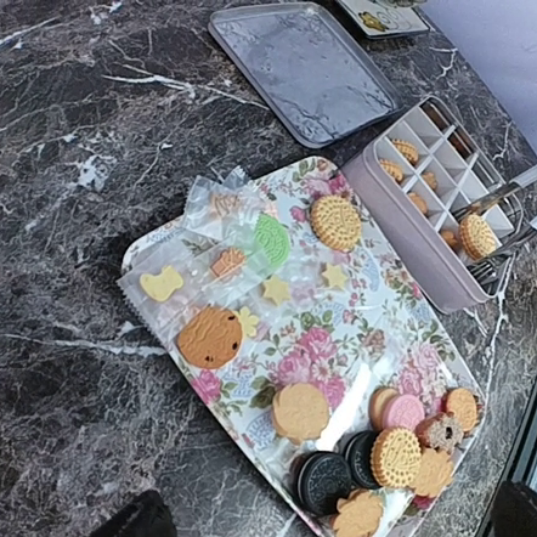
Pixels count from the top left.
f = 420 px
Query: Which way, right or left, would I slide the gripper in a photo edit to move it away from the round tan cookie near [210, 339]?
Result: Right
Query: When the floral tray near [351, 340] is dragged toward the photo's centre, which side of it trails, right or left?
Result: Right
